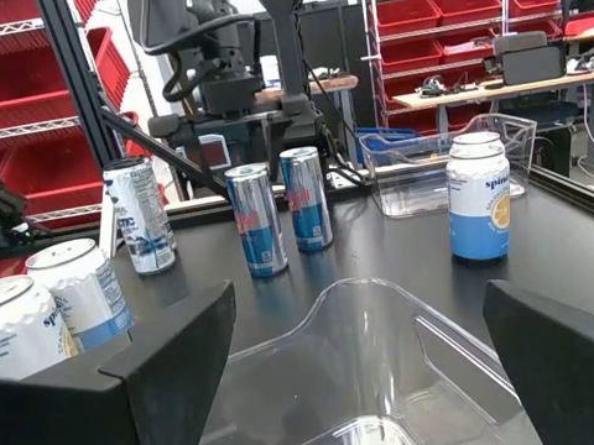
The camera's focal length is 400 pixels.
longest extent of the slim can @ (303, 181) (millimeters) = 142
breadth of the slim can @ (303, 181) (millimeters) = 51
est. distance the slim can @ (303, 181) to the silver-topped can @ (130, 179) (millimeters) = 244
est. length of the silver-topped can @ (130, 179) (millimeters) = 169
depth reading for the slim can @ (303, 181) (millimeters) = 533
